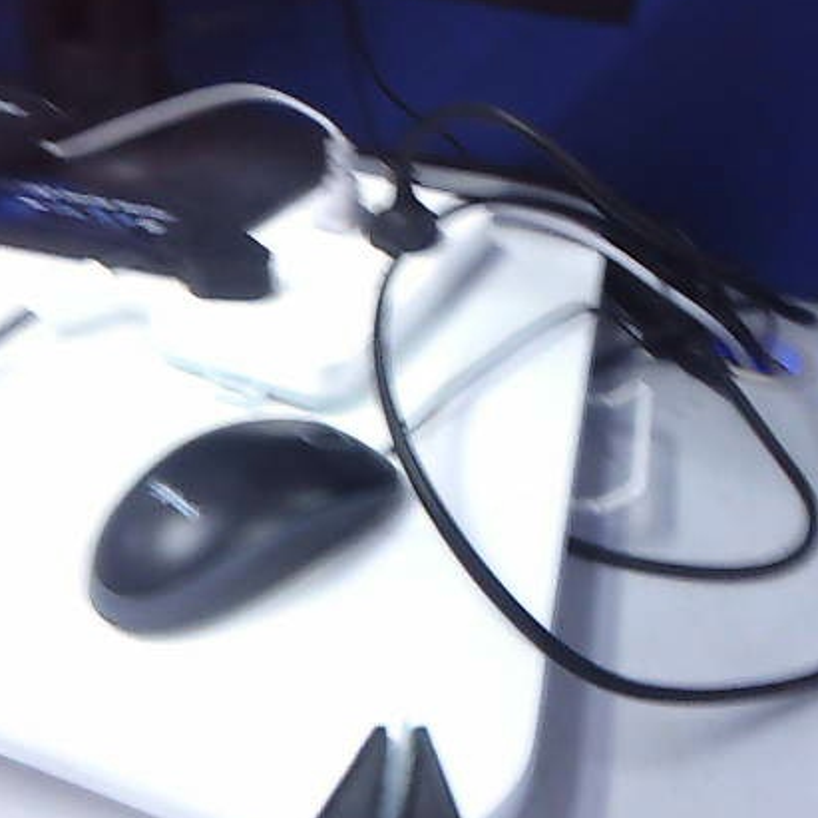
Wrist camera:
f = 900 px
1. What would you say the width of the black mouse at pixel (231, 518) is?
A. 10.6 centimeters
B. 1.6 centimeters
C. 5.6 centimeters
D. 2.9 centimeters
C. 5.6 centimeters
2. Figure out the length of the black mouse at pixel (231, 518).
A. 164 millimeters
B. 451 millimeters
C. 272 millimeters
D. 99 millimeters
D. 99 millimeters
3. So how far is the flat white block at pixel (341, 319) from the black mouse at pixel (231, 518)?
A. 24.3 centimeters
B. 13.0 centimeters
B. 13.0 centimeters
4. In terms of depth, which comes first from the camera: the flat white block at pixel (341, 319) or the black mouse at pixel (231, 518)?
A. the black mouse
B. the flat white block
A. the black mouse
